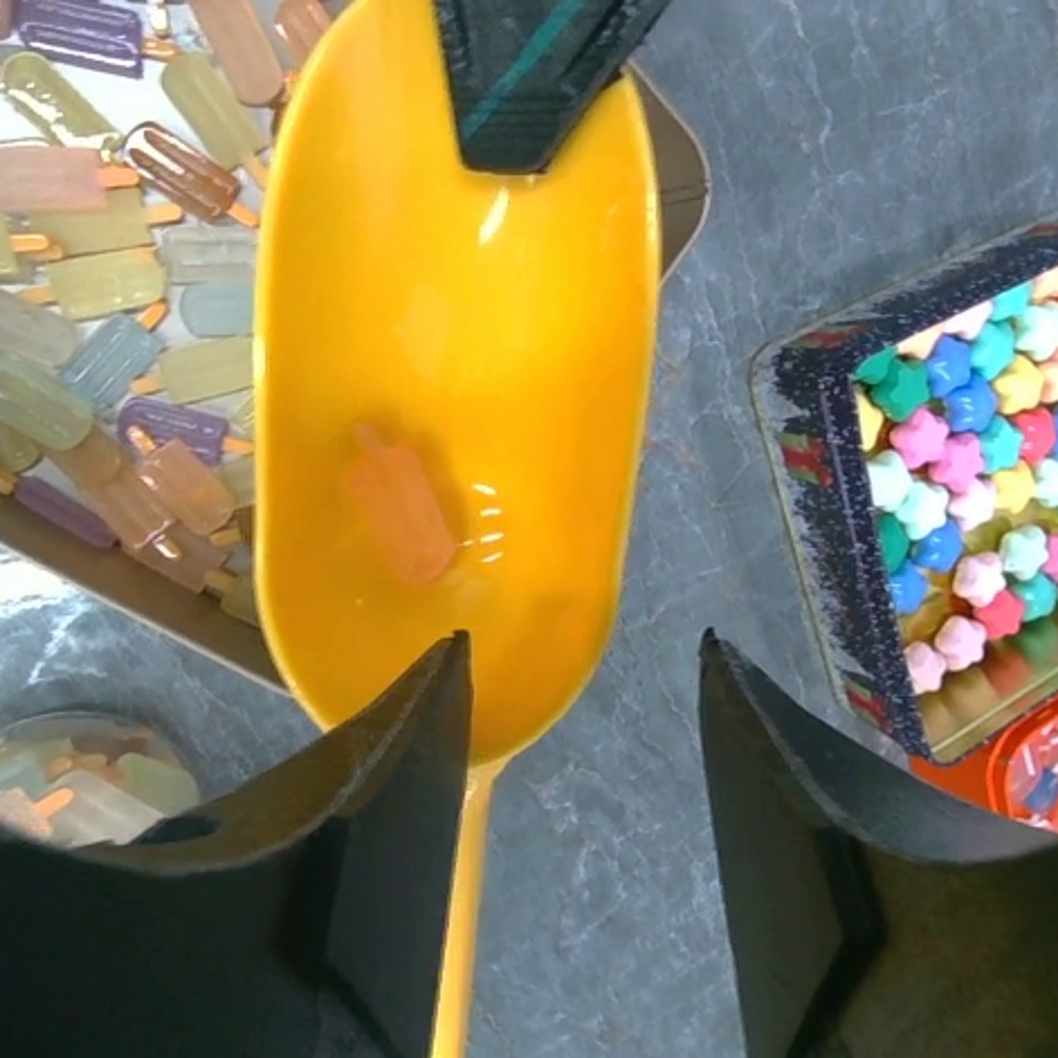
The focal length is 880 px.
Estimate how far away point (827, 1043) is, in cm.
7.4
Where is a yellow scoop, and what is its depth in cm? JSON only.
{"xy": [463, 313], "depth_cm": 14.8}
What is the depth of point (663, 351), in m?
0.307
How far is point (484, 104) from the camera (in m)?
0.123
